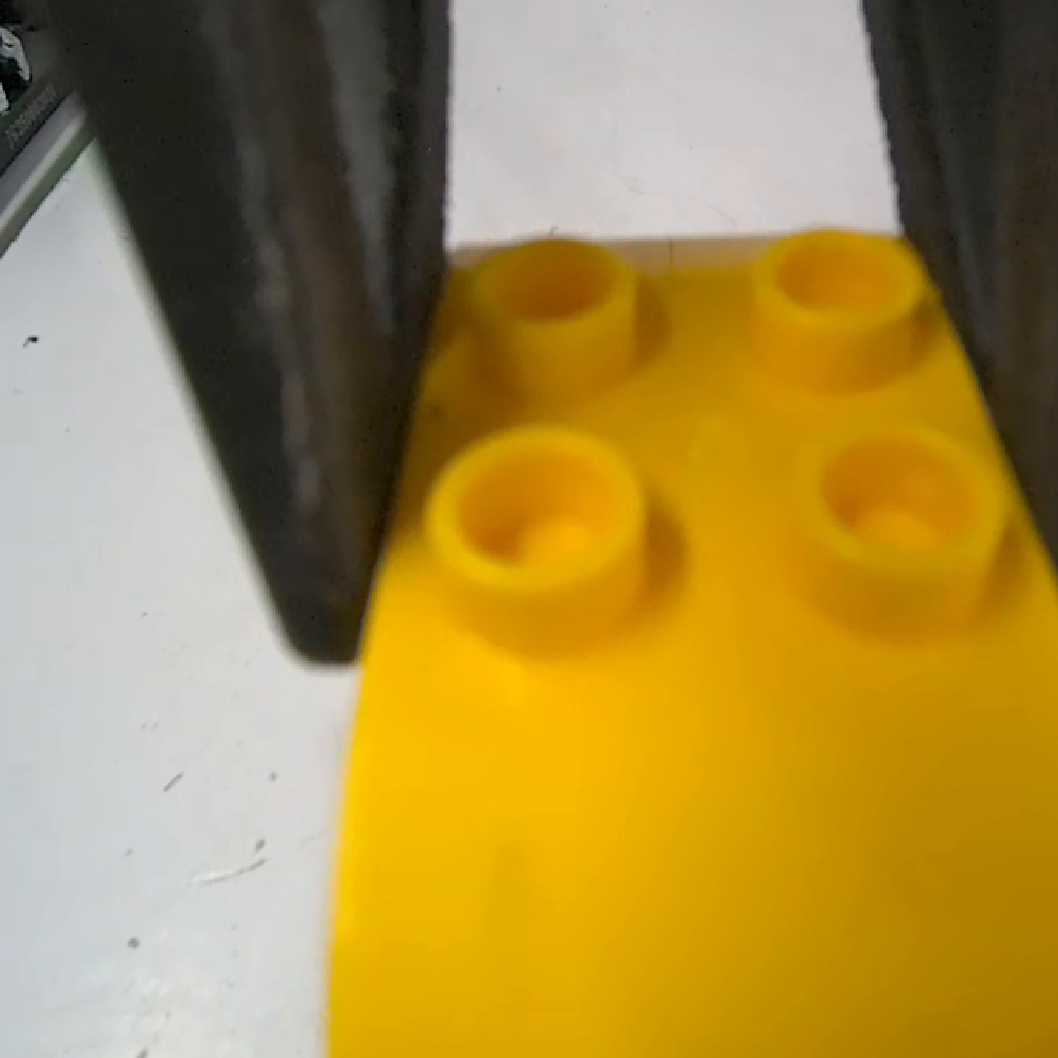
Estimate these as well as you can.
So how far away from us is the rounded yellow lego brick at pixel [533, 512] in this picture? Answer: 60 millimeters
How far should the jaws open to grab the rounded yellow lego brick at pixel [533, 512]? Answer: 11 millimeters
